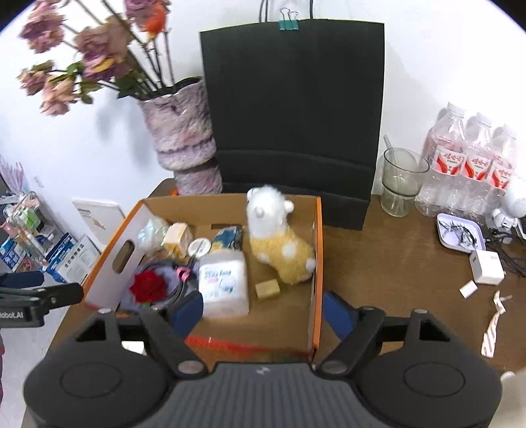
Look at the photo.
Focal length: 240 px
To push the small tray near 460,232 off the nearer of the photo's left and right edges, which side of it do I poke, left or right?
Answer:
left
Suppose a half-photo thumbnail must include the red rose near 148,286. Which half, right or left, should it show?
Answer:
left
